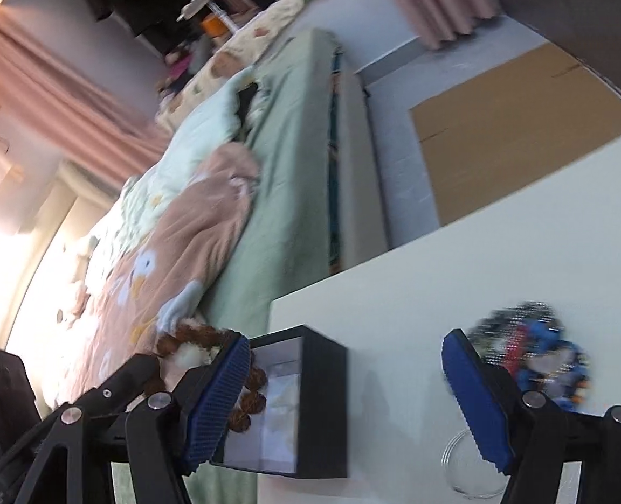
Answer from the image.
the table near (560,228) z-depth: 7.7 in
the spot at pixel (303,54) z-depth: 40.3 in
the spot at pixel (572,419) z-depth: 2.3 in
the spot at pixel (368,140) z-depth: 42.2 in
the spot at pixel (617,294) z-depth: 5.7 in
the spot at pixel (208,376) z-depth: 3.6 in
